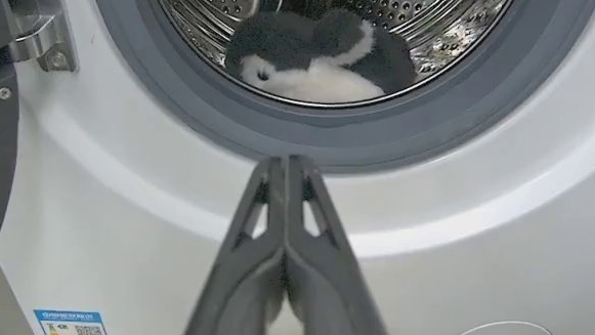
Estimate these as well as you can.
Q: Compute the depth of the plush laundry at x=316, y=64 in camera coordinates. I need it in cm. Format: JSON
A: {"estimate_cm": 45.7}
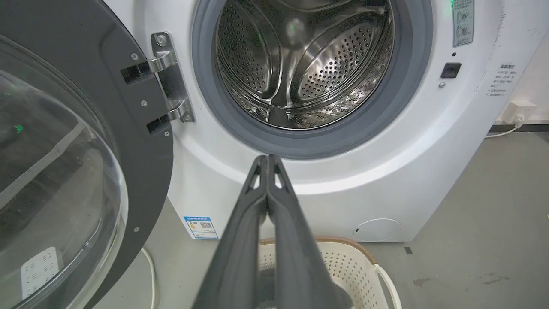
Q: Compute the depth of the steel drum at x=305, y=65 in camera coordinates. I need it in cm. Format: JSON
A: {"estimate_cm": 40.2}
